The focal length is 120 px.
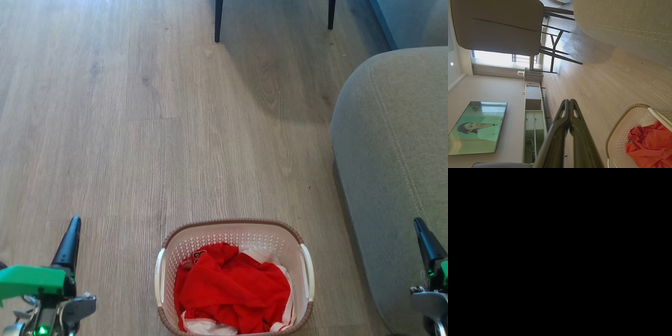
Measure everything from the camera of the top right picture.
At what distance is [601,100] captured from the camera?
771 mm

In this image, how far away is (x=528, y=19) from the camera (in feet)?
2.720

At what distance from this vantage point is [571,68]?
4.546 feet

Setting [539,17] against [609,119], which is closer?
[609,119]

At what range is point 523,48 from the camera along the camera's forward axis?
92.8 cm

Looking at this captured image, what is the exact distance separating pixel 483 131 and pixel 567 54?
204.2 cm

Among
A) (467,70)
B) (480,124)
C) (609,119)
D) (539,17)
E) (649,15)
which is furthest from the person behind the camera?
(467,70)

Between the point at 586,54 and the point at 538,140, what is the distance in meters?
1.715

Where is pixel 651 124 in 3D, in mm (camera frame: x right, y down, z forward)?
(320, 141, 375)

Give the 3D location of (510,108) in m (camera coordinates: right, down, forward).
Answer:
(-1.195, 0.591, 2.869)

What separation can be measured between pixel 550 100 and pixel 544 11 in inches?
76.47

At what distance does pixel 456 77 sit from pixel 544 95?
2719 millimetres

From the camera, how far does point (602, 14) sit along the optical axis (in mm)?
229

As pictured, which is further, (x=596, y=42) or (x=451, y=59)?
(x=451, y=59)

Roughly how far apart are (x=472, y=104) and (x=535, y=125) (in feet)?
5.548

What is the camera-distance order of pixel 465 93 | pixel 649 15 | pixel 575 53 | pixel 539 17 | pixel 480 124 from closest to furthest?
1. pixel 649 15
2. pixel 539 17
3. pixel 575 53
4. pixel 480 124
5. pixel 465 93

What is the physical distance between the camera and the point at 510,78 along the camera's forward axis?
13.684 ft

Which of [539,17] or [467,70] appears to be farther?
[467,70]

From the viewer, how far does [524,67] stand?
416.8 centimetres

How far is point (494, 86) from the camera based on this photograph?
3.607 meters

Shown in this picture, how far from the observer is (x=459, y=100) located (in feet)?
9.356

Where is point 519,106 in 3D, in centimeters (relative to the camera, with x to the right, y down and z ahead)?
(-101.2, 56.4, 298.4)

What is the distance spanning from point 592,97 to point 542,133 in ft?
4.673
